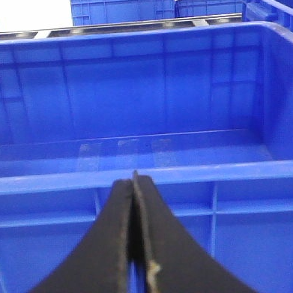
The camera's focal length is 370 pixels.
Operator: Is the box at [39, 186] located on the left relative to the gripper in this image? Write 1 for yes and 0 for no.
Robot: 1
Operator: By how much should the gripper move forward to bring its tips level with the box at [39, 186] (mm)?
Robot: ~83 mm.
